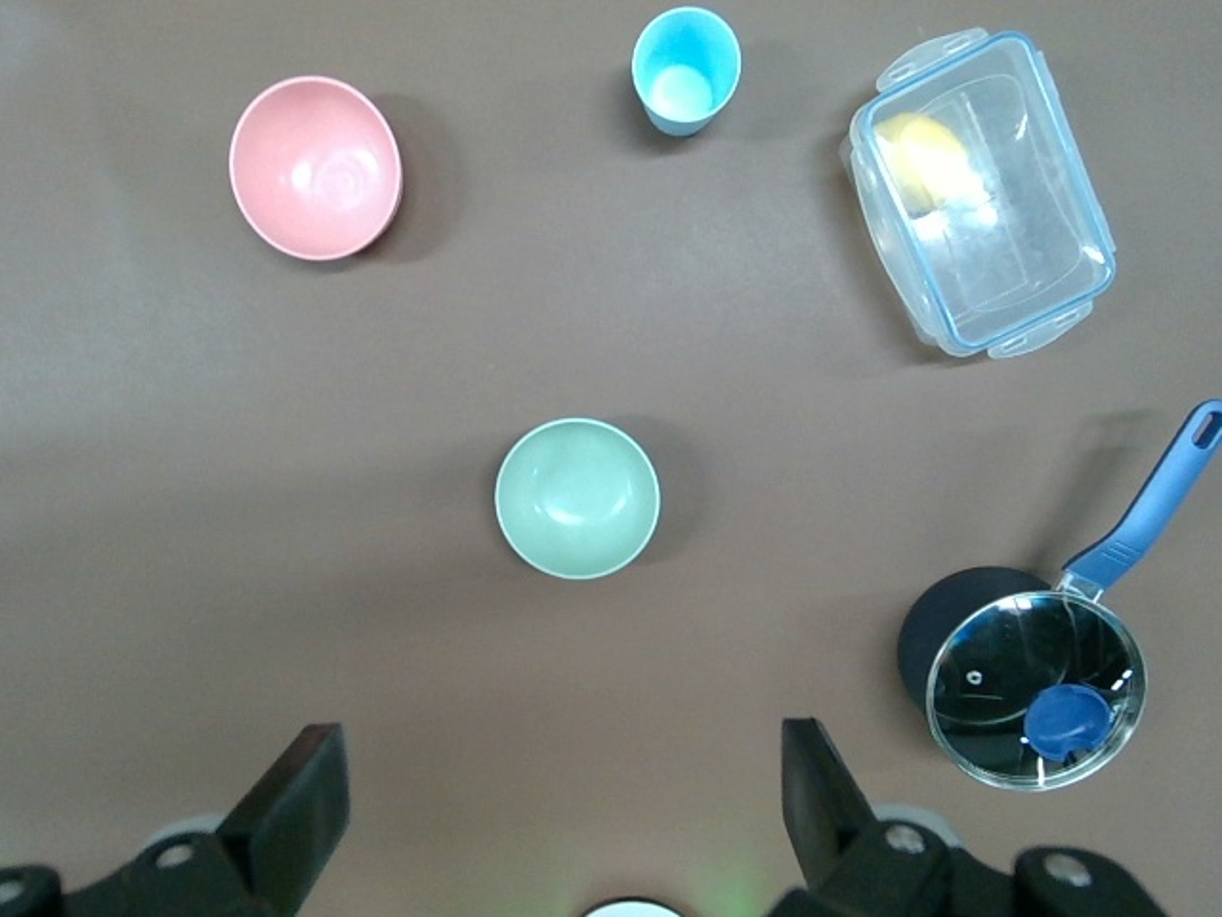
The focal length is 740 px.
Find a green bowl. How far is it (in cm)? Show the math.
Location: (579, 495)
Edge pixels: (495, 498), (659, 498)
Size in the image = 659 − 495 = 164 px
Real size ≈ 14.0 cm
Depth = focal length × real size ÷ size in the image = 740 × 14.0 ÷ 164 = 63.2 cm
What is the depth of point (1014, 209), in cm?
57.2
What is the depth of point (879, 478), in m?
0.65
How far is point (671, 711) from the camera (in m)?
0.70
